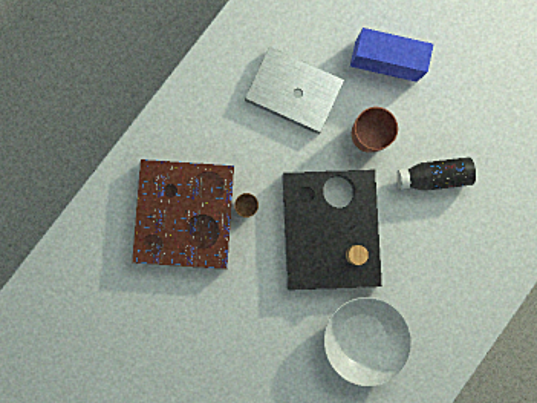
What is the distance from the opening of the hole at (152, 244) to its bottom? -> 1 centimetre
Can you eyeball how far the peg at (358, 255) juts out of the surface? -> 3 centimetres
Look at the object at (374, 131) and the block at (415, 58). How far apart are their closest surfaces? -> 7 centimetres
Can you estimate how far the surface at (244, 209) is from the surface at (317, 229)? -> 12 centimetres
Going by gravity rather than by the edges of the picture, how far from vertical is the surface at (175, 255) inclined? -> 90 degrees
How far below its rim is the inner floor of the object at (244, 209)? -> 3 centimetres
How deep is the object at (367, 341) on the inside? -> 4 centimetres
